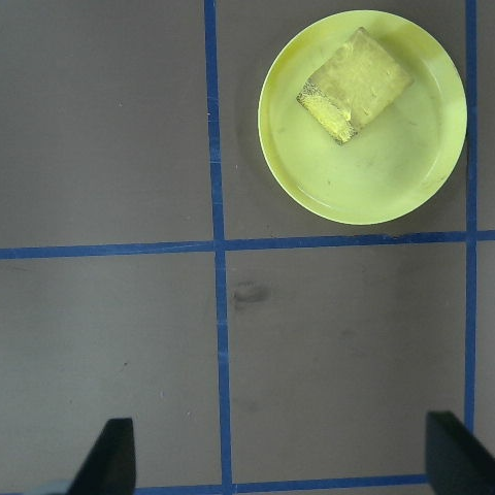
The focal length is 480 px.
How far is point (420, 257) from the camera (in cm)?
45.0
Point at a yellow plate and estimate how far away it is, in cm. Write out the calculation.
Pixel: (372, 179)
Opposite edges: (258, 117), (465, 117)
Size in the image = 465 - 258 = 207 px
Physical size ≈ 18.4 cm
Depth = focal length · physical size / size in the image = 480 · 18.4 / 207 = 42.7 cm
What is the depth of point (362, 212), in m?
0.437
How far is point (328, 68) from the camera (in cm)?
39.6
